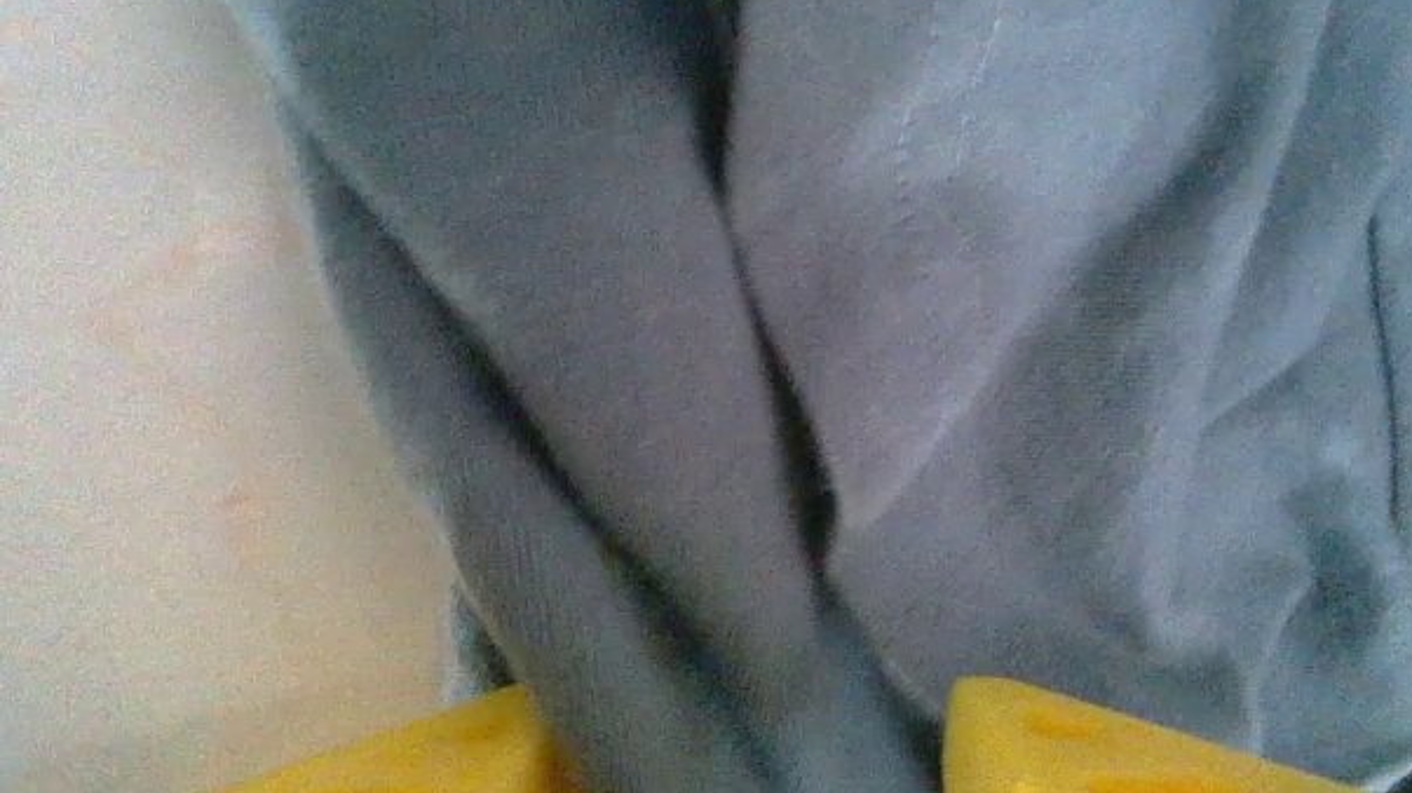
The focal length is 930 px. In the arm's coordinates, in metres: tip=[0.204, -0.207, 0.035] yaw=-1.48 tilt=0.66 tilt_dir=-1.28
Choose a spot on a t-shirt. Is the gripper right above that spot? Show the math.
T-shirt: pixel (986, 289)
Going straight down, the gripper lands at: (767, 724)
Error right in the image ≈ 0.028 m
Error up in the image ≈ 0.042 m
Image right, in the arm's axes = (cos(yaw), sin(yaw)) = (cos(-1.48), sin(-1.48)) = (0.091, -0.996)
Image up, in the arm's axes = (-sin(yaw), cos(yaw)) = (0.996, 0.091)
Move = error right × image right + error up × image up = 0.028 × (0.091, -0.996) + 0.042 × (0.996, 0.091) = (0.044, -0.024) m
Goal = tip + move = (0.204, -0.207) + (0.044, -0.024) = (0.248, -0.231) m
Distance to move = √(0.044² + (-0.024)²) = 0.050 m
Lined up (within 0.02 m)? 0.050 ≥ 0.02, so no
